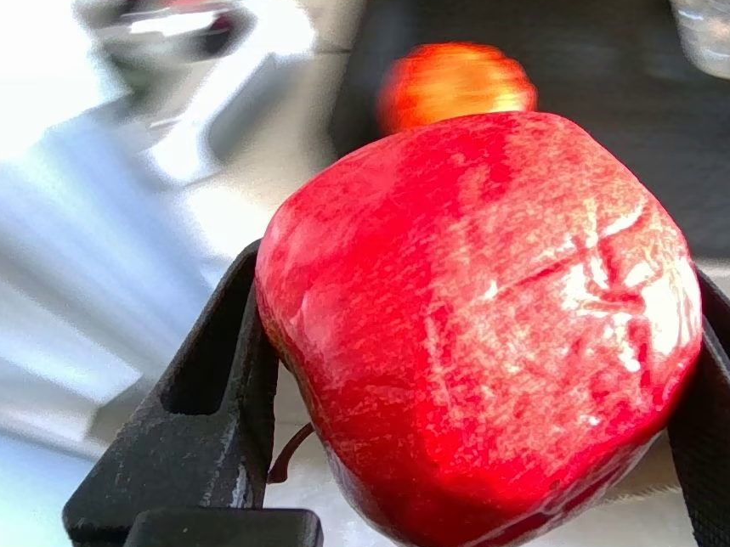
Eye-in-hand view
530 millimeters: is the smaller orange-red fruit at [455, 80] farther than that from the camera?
no
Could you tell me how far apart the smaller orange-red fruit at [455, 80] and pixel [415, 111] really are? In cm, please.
approximately 3.1 centimeters
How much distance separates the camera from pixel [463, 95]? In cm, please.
approximately 32.1 centimeters
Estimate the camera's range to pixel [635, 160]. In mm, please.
approximately 332 millimeters
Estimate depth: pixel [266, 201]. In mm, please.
approximately 418 millimeters
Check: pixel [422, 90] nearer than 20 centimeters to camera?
no
